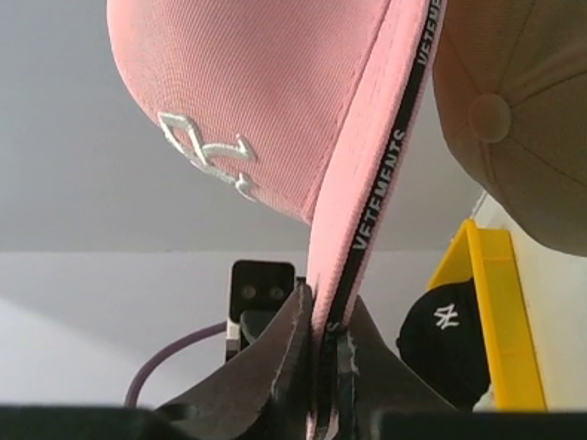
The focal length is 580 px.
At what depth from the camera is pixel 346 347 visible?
0.346 ft

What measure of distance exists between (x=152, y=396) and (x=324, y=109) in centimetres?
85.6

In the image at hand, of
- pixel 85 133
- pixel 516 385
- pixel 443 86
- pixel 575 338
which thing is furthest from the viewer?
pixel 85 133

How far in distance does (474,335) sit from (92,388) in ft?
1.969

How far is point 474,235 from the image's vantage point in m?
0.750

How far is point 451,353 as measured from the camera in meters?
0.800

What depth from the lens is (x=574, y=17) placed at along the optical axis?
0.159 meters

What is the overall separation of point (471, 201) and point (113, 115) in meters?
0.570

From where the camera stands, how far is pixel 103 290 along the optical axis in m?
1.029

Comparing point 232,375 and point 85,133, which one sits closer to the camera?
point 232,375

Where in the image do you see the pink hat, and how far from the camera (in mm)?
(251, 39), 181 mm

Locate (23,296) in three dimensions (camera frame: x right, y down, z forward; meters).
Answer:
(-0.450, 0.129, 1.017)

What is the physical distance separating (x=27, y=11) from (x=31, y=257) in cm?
53.3

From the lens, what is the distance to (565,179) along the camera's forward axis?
18.1 cm

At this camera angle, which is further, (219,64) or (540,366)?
(540,366)

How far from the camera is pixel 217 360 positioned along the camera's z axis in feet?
3.202

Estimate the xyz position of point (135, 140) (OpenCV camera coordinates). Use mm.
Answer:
(-210, -107, 814)

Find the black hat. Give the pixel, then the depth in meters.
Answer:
(451,336), 0.803 meters

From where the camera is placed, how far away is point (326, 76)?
18.0cm
